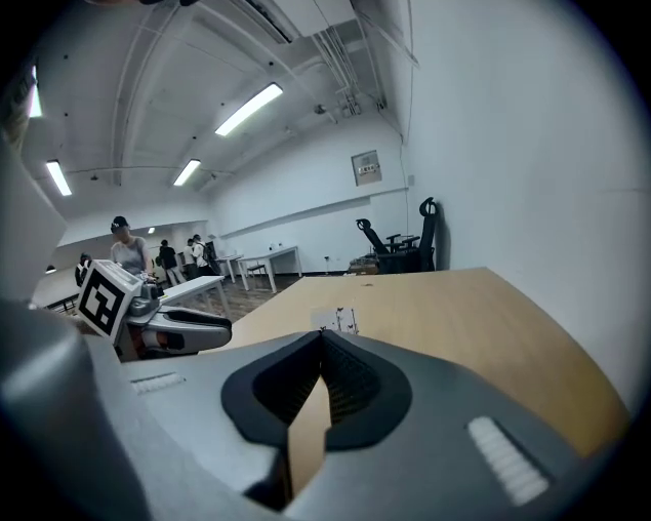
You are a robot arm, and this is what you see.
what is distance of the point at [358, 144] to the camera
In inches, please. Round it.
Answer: 83 in
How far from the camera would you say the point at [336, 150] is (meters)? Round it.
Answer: 2.25 m
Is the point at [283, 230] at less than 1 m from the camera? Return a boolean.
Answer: false
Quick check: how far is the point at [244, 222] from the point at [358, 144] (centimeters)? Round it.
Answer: 301 cm
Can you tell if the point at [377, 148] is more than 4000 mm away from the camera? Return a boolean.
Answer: false
